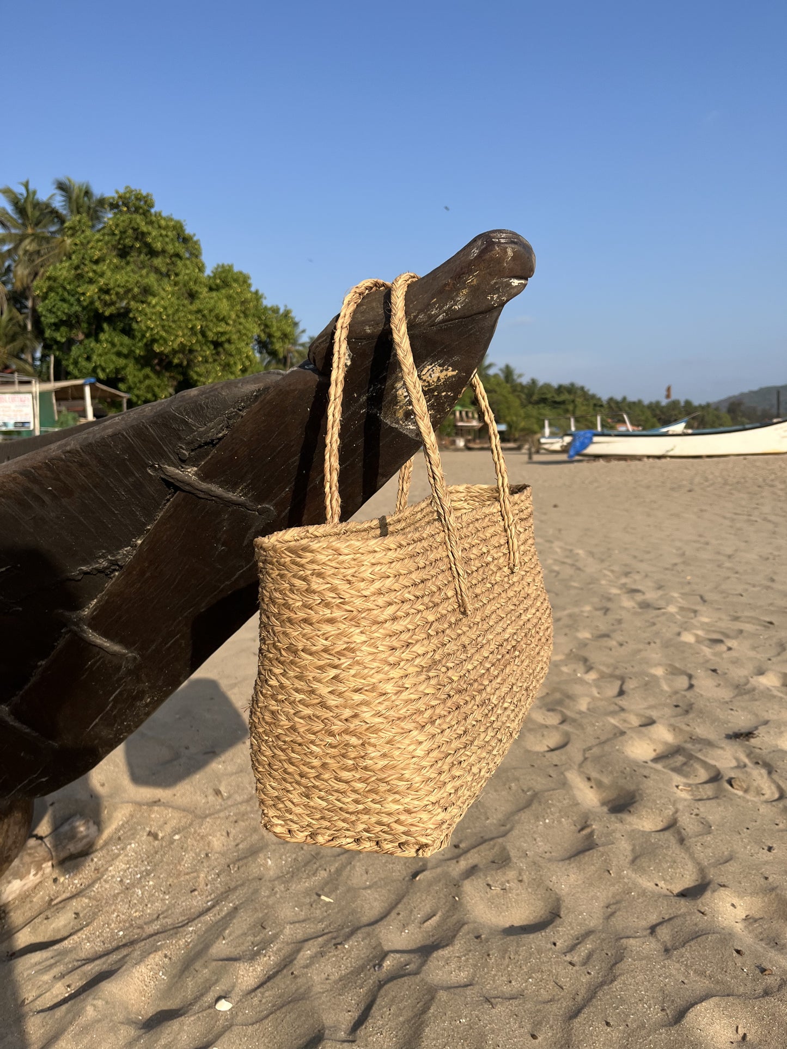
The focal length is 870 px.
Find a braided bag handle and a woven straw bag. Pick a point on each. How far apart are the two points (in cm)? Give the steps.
Braided bag handle: pixel (422, 427), depth: about 76.5 cm
Woven straw bag: pixel (397, 647), depth: about 76.3 cm
Difference in the image plane: about 19.5 cm
Depth difference = 76.5 - 76.3 = 0.2 cm
Straight-line distance = sqrt(difference in the image plane^2 + depth difference^2) = sqrt(19.5^2 + 0.2^2) = 19.5 cm
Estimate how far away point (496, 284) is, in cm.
76.8
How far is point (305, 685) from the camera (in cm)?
76.5
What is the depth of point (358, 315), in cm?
78.4
